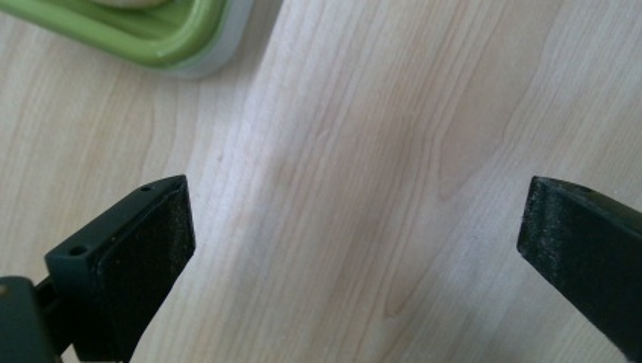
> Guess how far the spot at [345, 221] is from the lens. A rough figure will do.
14cm
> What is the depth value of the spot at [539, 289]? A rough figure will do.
14cm
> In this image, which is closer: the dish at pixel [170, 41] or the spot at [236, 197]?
The dish at pixel [170, 41]
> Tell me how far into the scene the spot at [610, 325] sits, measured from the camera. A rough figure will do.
7cm
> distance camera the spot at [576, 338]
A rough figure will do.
14cm
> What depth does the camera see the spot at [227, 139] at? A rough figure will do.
14cm
